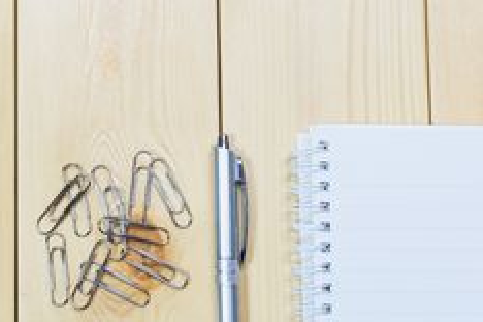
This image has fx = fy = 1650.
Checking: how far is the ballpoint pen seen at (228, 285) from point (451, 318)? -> ~95 millimeters
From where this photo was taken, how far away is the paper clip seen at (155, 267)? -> ~705 millimeters
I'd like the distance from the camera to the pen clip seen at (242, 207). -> ~706 millimeters
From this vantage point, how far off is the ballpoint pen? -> ~695 millimeters
